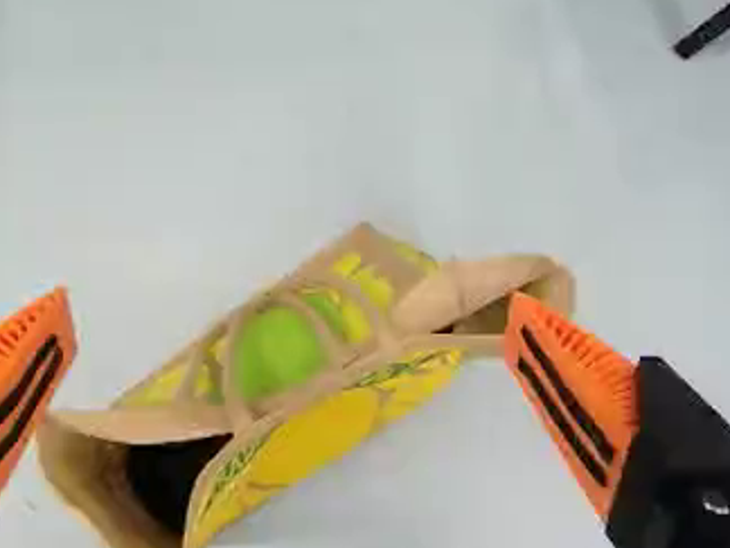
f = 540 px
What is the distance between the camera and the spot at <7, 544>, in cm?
It's roughly 67.3 cm from the lens.
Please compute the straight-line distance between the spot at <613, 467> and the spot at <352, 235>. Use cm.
I get 62.2 cm.
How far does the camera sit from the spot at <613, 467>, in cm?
Roughly 13.8 cm.
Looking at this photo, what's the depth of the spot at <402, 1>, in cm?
Roughly 79.5 cm from the viewpoint.
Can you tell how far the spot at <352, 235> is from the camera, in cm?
Looks like 74.7 cm.
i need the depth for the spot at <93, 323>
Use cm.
It's roughly 70.8 cm from the lens.
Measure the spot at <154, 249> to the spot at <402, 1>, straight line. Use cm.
Roughly 52.8 cm.
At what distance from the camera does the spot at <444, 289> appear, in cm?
The depth is 49.4 cm.
